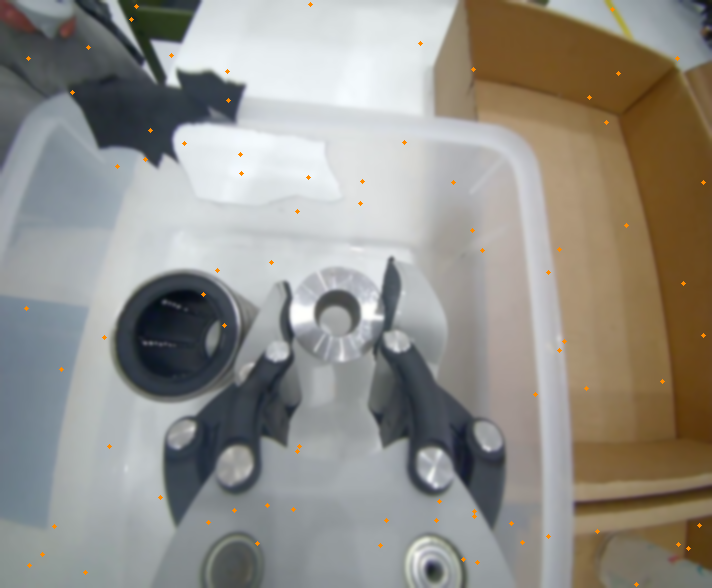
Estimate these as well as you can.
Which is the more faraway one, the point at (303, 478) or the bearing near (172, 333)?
The bearing near (172, 333).
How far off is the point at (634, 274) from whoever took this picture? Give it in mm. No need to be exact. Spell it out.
Two hundred five millimetres.
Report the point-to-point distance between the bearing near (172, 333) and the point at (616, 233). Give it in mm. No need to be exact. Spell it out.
Three hundred thirty-nine millimetres.
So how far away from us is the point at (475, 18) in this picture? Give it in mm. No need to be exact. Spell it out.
One hundred ninety-six millimetres.
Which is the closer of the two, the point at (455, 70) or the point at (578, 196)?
The point at (455, 70).
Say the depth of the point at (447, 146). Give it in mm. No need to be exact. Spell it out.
One hundred seven millimetres.
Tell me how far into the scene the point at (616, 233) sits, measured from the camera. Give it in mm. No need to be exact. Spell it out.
Two hundred thirteen millimetres.
